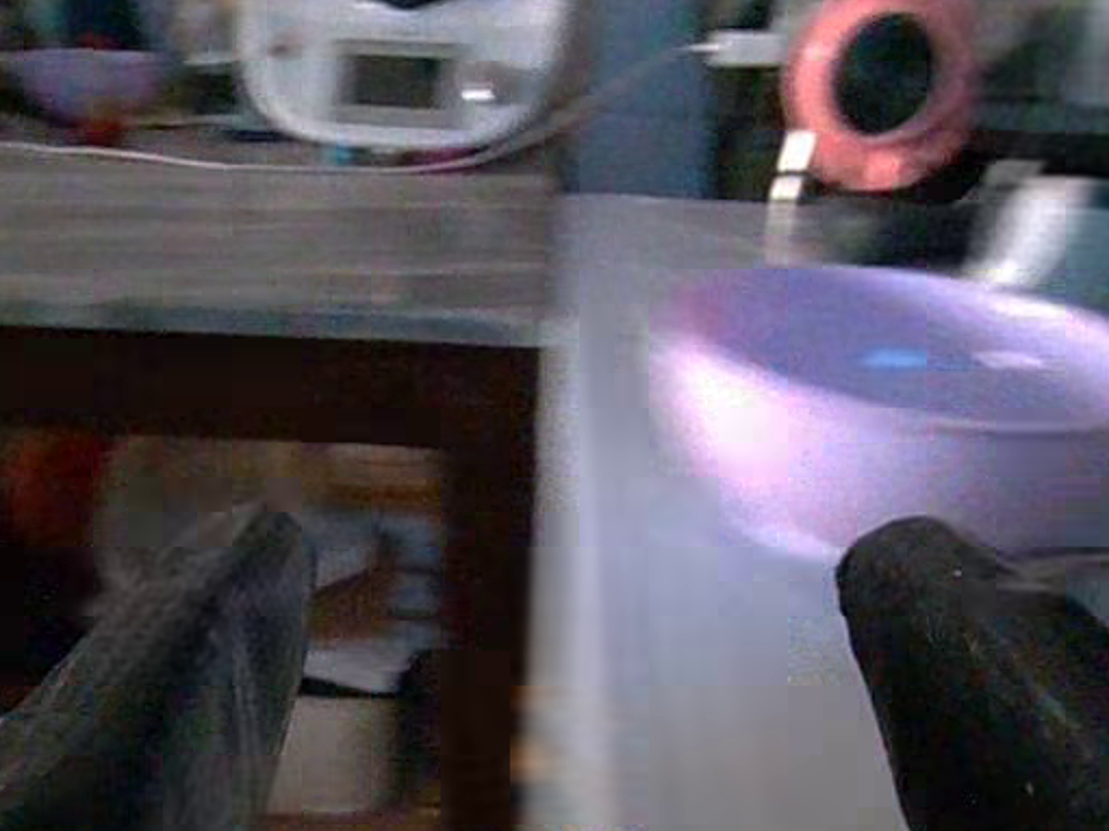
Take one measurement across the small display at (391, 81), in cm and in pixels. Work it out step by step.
Actual size ~ 7.9 cm
Edges: (351, 79), (442, 84)
Size in the image = sqrt((442 - 351)**2 + (84 - 79)**2) = 91 px
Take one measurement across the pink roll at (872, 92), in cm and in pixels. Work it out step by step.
Actual size ~ 13.1 cm
Edges: (784, 92), (975, 92)
Size in the image = 975 - 784 = 191 px
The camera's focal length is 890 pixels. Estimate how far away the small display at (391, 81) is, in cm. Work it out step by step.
Distance = focal length * actual size / size in the image = 890 * 7.9 / 91 = 77.3 cm
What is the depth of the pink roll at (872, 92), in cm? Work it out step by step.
Distance = focal length * actual size / size in the image = 890 * 13.1 / 191 = 61.0 cm
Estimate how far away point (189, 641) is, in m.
0.070
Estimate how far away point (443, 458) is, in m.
0.506
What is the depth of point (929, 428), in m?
0.196
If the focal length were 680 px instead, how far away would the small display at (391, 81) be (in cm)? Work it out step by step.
Distance = focal length * actual size / size in the image = 680 * 7.9 / 91 = 59.0 cm
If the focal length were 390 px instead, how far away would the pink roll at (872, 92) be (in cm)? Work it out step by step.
Distance = focal length * actual size / size in the image = 390 * 13.1 / 191 = 26.7 cm
